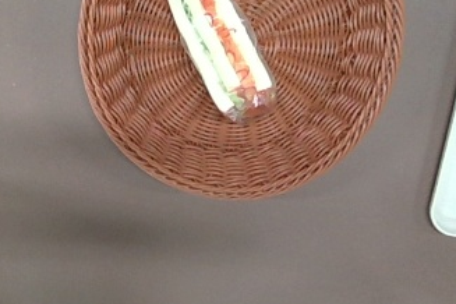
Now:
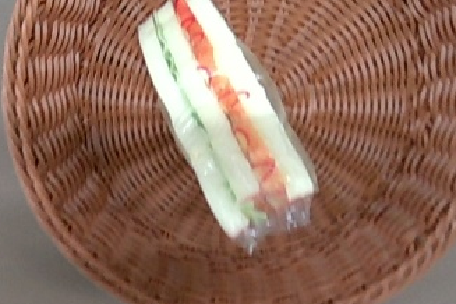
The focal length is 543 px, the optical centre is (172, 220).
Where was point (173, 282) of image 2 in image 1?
[181, 162]
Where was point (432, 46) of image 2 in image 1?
[355, 8]
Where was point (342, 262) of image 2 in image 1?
[294, 152]
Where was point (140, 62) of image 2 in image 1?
[166, 11]
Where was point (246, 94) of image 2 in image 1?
[234, 30]
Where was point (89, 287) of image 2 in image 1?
[121, 173]
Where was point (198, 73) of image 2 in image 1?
[205, 17]
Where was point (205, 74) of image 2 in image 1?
[209, 18]
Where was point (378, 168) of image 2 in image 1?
[319, 89]
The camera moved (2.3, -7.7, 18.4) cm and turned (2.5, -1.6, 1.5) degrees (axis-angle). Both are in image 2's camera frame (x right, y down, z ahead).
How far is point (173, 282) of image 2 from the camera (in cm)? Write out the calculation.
In image 1: (181, 162)
Lens distortion: small
Corrected for the turn = (181, 162) rotated by (-2.5, 1.6, -1.5) degrees = (195, 185)
Parallax in y = 185 - 282 = -97 px
Pixels from centre = 185 - 220 = -35 px
Depth = (focal length * move down - pixels from centre * move ahead) / parallax = (543 * (-7.7) - (-35) * 18.4) / (-97) = (-4181.1 - (-644)) / (-97) = -3537.1 / (-97) = 36.5 cm
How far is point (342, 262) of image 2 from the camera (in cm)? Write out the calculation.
In image 1: (294, 152)
Lens distortion: small
Corrected for the turn = (294, 152) rotated by (-2.5, 1.6, -1.5) degrees = (308, 172)
Parallax in y = 172 - 262 = -90 px
Pixels from centre = 172 - 220 = -48 px
Depth = (focal length * move down - pixels from centre * move ahead) / parallax = (543 * (-7.7) - (-48) * 18.4) / (-90) = (-4181.1 - (-883.2)) / (-90) = -3297.9 / (-90) = 36.6 cm
